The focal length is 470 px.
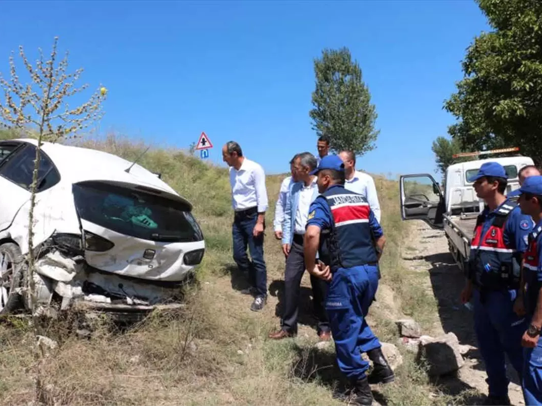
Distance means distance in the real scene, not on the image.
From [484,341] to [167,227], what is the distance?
279cm

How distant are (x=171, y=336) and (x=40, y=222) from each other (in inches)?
55.7

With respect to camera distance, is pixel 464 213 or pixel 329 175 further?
pixel 464 213

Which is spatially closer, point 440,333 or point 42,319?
point 42,319

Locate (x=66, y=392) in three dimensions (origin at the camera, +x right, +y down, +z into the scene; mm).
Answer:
(-1280, 1186, 2901)

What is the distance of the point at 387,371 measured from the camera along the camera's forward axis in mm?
3781

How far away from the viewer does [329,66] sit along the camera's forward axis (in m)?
33.8

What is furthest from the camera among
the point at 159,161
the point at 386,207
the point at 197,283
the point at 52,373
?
the point at 386,207

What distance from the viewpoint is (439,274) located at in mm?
8635

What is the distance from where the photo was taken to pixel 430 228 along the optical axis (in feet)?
50.4

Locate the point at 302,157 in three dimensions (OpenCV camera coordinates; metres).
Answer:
(0.32, -0.47, 4.82)

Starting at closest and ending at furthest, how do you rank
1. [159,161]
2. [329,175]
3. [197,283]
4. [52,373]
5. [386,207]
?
[52,373] → [329,175] → [197,283] → [159,161] → [386,207]

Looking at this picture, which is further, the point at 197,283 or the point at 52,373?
the point at 197,283

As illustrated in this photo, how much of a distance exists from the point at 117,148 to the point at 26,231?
9.03m

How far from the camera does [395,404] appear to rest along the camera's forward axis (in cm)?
367

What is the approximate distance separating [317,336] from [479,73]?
8658mm

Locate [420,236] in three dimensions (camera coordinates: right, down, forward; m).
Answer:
(4.31, 0.97, 13.63)

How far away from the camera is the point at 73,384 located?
2.99 m

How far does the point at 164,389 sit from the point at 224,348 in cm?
92

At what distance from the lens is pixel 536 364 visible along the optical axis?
9.71ft

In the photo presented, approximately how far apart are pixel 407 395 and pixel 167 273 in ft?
7.41

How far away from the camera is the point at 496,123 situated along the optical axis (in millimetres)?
11412

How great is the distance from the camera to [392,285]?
760 cm
